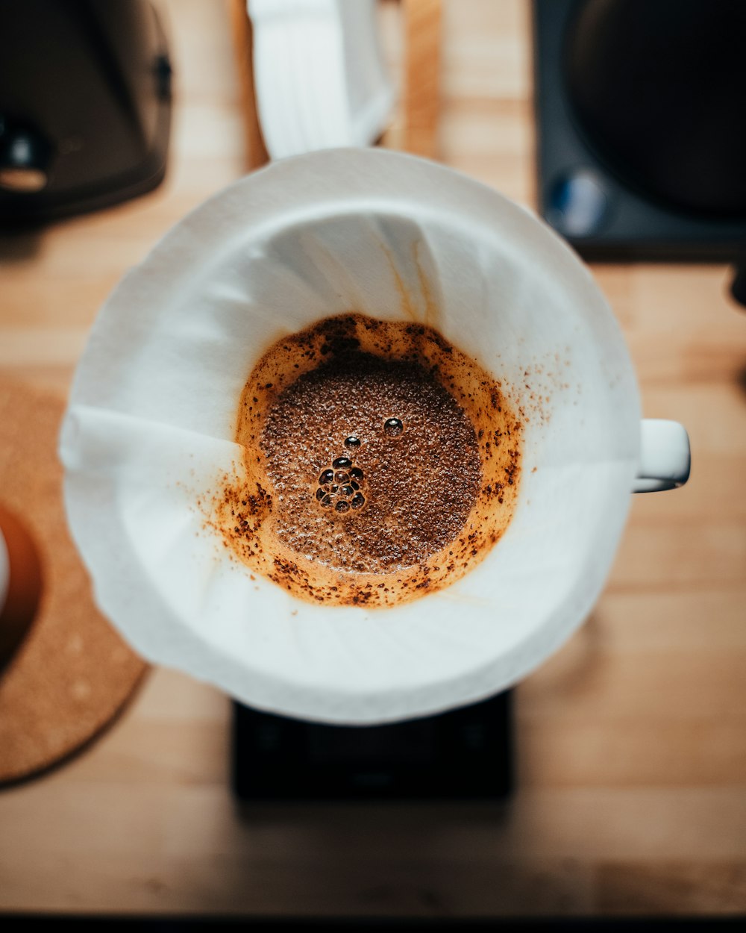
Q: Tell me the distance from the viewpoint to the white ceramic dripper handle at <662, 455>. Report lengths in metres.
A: 0.215 metres from the camera.
